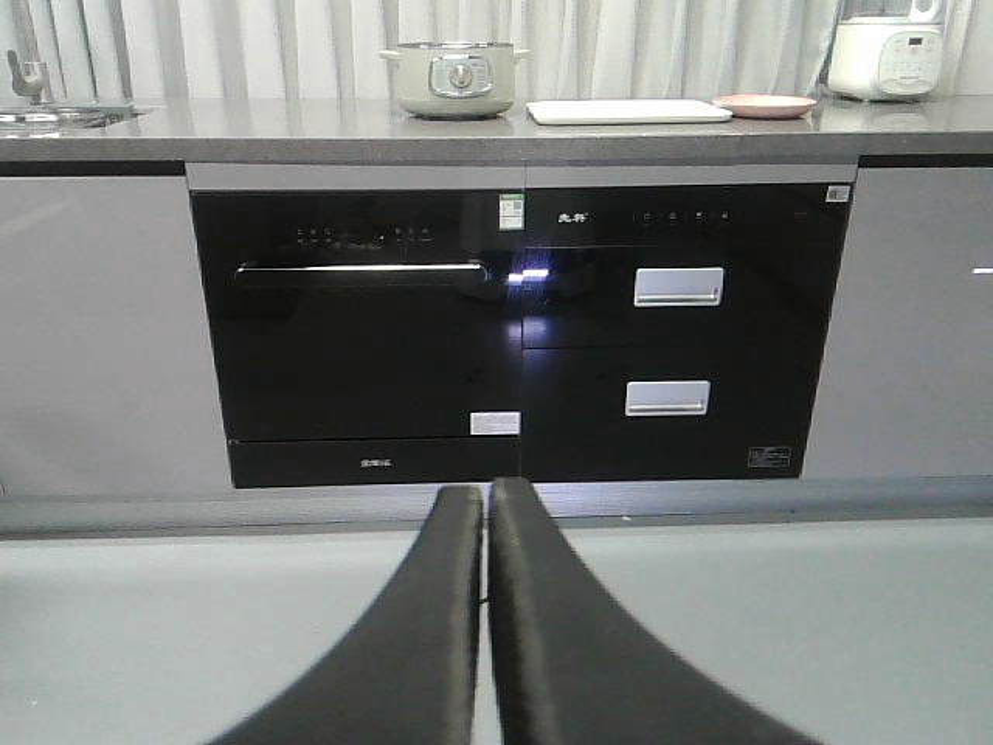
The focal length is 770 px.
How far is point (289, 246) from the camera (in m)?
1.380
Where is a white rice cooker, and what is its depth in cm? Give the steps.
Position in the image: (446, 78)
Opposite edges: (396, 79), (514, 79)
Size in pixels = 514 - 396 = 118 px
Physical size ≈ 23.1 cm
Depth = focal length * physical size / size in pixels = 770 * 23.1 / 118 = 150.7 cm
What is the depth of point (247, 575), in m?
1.508
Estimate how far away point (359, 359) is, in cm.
147.1
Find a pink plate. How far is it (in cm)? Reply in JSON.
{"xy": [742, 104], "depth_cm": 151.5}
